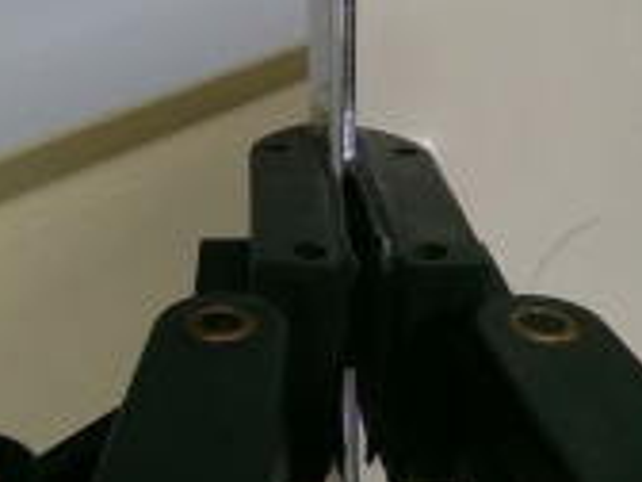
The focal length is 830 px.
Which of the spot at [338, 415] and the spot at [277, 415] is the camera farther from? Answer in a sentence.
=> Comparing the spot at [338, 415] with the spot at [277, 415], the object at greater depth is the spot at [338, 415].
Which of the spot at [227, 323] and the spot at [620, 24] is the camera farther from? Answer in a sentence.
=> Comparing the spot at [227, 323] with the spot at [620, 24], the object at greater depth is the spot at [620, 24].
Which of the spot at [254, 438] and the spot at [391, 460] is the camera farther from? Answer in a sentence.
=> Comparing the spot at [254, 438] with the spot at [391, 460], the object at greater depth is the spot at [391, 460].
